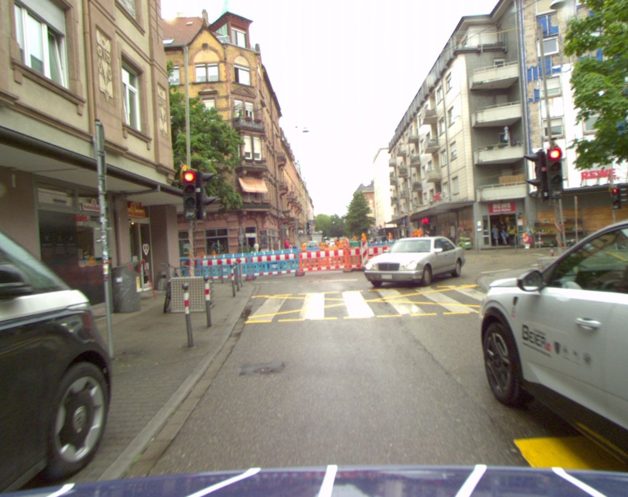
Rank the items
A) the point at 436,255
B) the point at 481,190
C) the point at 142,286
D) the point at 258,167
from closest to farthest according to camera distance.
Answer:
the point at 436,255 → the point at 142,286 → the point at 481,190 → the point at 258,167

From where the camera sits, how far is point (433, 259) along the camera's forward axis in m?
13.1

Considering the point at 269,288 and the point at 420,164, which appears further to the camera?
the point at 420,164

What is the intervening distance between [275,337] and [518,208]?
2772cm

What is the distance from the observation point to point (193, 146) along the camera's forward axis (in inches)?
1280

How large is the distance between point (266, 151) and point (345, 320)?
115 feet

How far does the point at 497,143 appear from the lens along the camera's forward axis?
31506 millimetres

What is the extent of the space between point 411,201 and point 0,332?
54.1 meters

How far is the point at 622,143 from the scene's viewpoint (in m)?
9.61

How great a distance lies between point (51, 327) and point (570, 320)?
11.1 ft

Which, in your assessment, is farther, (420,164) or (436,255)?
(420,164)

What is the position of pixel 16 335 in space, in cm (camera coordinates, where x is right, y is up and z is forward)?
(-173, -51, 265)

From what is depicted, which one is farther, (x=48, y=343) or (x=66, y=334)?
(x=66, y=334)

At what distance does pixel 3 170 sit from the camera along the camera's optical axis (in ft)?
24.0

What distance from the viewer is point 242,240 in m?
32.7

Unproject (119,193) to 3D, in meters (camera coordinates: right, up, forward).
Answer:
(-4.72, 1.34, 10.96)

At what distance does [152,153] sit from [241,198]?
1860cm

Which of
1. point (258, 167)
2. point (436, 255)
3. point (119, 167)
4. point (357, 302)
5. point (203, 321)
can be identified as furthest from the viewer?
point (258, 167)

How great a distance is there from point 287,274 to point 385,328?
39.1ft

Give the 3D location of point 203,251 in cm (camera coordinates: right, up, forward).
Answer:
(-926, -20, 3792)

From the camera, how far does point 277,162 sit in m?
50.6

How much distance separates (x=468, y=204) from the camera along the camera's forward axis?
31810 millimetres

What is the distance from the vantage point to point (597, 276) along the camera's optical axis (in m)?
2.73
